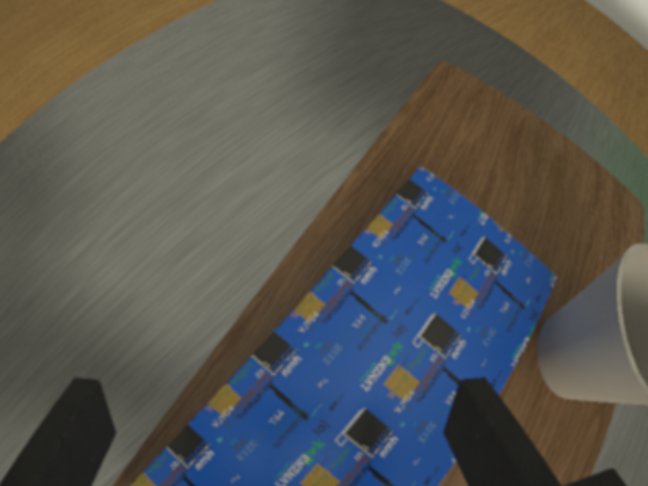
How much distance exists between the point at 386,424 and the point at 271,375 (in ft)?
0.190

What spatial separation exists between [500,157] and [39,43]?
241.7 centimetres

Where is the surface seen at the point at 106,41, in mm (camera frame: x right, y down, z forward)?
(-1042, -1065, 1469)

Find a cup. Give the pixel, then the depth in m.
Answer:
(599, 344), 0.139 m

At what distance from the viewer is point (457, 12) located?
0.382 meters

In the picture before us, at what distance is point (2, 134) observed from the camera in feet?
3.843

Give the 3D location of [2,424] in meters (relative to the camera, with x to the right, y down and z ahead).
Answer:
(-0.195, 0.106, 0.145)

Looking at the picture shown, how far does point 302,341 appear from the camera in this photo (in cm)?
16.8

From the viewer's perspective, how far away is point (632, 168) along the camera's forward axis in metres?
0.302

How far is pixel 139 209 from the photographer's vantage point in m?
0.219

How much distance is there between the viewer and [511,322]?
18.4 centimetres

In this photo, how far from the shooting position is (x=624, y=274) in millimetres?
167

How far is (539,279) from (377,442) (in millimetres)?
134

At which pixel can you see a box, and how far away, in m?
[338,415], 0.155 m

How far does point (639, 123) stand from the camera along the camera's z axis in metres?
1.678

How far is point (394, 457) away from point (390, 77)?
0.284 m
